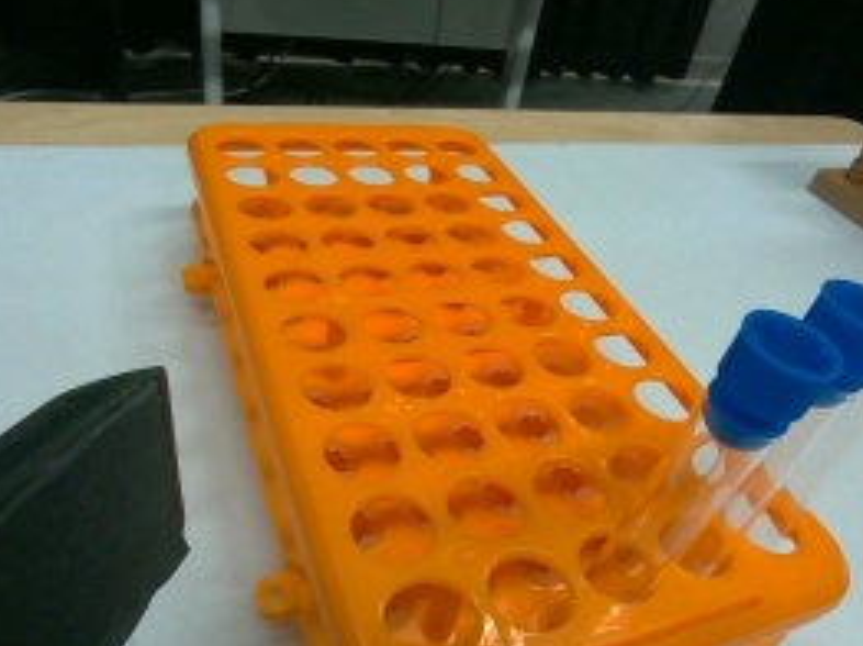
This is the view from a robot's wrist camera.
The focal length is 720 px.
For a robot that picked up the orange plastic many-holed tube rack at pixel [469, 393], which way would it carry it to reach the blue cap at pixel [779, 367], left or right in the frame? right
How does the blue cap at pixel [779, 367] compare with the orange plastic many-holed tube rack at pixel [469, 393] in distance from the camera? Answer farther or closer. closer
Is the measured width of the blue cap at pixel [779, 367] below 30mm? Yes.
